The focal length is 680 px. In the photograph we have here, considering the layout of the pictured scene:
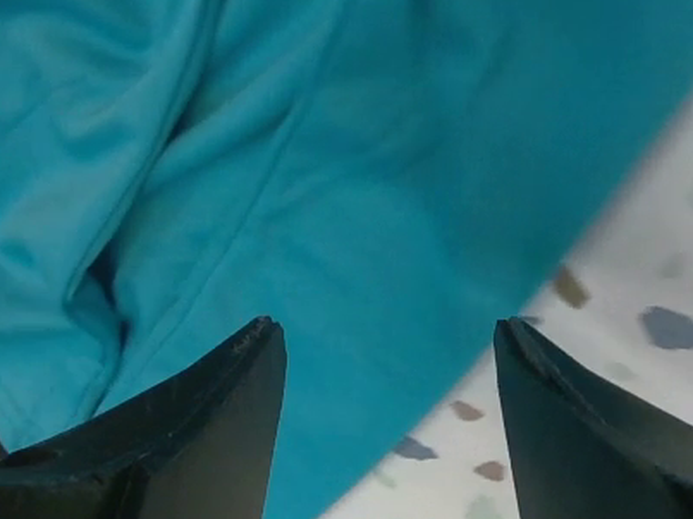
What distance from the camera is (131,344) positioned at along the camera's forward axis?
0.273m

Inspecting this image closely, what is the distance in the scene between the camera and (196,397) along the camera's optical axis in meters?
0.098

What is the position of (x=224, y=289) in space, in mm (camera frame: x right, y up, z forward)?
(-41, -10, 235)

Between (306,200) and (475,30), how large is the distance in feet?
0.236

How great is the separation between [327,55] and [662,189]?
9.0 cm

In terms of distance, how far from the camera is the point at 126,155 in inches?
8.34

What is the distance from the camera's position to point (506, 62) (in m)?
0.155

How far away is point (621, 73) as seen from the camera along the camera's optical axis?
0.481ft

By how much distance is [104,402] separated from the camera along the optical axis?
0.955 ft

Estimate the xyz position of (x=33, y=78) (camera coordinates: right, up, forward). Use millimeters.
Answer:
(-106, 62, 235)

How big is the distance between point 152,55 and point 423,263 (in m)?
0.101

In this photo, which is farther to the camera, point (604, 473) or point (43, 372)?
point (43, 372)

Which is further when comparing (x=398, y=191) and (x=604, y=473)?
(x=398, y=191)

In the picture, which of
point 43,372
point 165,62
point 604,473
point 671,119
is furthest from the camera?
point 43,372

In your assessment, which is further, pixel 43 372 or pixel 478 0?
pixel 43 372

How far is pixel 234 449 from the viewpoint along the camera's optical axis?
0.105 meters

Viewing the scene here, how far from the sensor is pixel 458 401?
218 millimetres

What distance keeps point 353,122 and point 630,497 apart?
13.3 centimetres

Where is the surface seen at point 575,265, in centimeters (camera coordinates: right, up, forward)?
(6.2, -0.2, 17.9)

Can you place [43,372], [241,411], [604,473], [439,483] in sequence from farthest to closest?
[43,372], [439,483], [241,411], [604,473]

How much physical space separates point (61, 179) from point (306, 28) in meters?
0.113

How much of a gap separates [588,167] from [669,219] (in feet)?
0.081

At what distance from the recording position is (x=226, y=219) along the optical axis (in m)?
0.219
